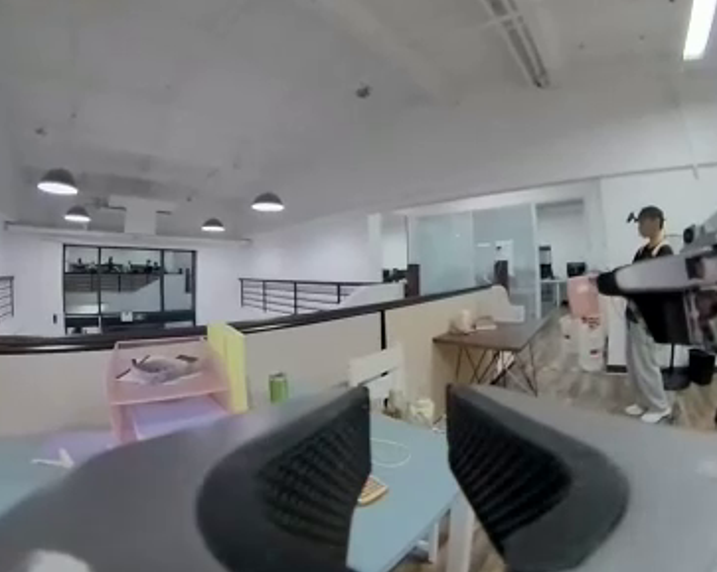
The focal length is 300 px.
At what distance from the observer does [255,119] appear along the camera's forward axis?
4.051 metres

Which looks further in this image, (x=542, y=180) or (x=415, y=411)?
(x=542, y=180)

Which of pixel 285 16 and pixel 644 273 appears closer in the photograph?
pixel 644 273

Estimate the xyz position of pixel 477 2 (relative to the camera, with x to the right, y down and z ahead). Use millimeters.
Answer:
(1015, -2560, 1823)

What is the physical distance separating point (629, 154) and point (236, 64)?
15.080 ft

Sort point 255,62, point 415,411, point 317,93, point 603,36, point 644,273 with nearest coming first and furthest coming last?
point 644,273, point 415,411, point 603,36, point 255,62, point 317,93

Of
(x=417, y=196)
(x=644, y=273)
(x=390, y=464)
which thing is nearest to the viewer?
(x=644, y=273)

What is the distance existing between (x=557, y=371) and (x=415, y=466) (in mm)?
3140

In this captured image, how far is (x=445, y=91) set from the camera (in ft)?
10.714

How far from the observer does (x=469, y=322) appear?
2112 mm

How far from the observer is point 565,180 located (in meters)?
2.748

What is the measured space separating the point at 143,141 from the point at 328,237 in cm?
383.3

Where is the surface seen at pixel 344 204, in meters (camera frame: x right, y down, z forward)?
(-0.257, -1.413, 5.010)

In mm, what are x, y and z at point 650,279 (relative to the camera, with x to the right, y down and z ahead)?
(247, 3, 184)

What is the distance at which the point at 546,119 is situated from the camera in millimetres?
2764

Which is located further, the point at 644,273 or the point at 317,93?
the point at 317,93

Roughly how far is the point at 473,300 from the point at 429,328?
76.3 centimetres

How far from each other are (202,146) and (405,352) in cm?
516.1

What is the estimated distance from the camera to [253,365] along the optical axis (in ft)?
3.684

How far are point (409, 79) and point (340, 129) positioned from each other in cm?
183.6

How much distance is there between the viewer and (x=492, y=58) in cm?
258.6

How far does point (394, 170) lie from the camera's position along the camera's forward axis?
14.045 feet

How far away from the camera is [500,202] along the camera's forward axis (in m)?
4.951
